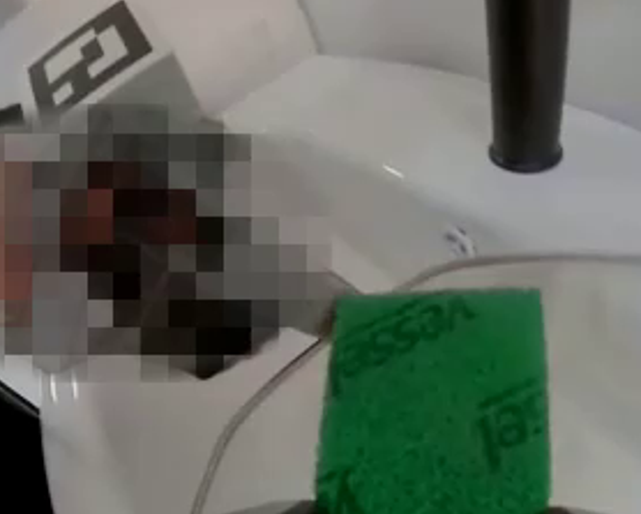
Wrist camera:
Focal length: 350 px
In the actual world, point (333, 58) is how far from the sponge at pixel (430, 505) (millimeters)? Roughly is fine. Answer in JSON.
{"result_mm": 465}

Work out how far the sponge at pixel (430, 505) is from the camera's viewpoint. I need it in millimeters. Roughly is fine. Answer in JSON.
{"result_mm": 70}

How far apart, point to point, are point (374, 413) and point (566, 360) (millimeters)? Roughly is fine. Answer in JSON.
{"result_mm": 140}

